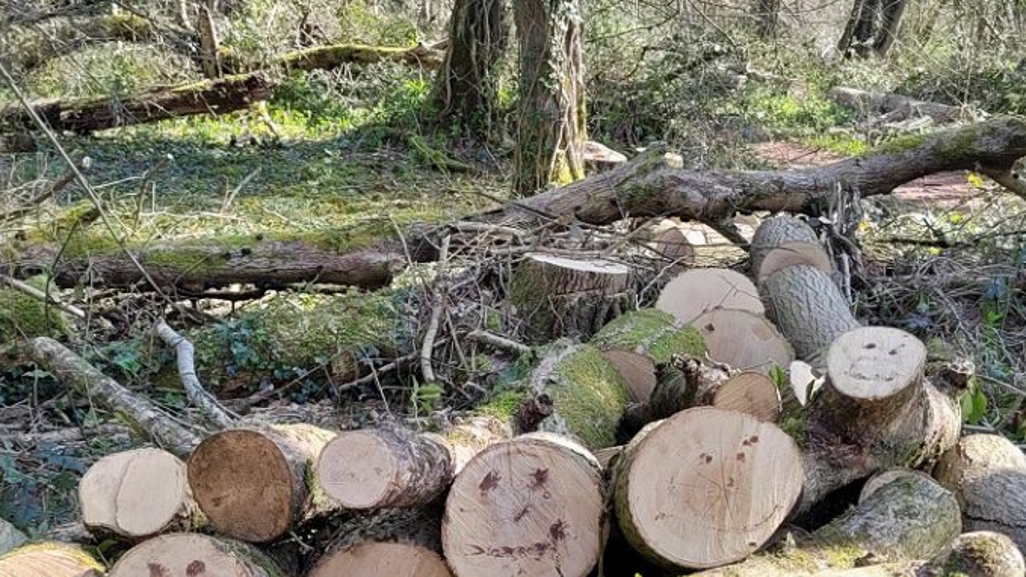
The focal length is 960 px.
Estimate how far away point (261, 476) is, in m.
2.203
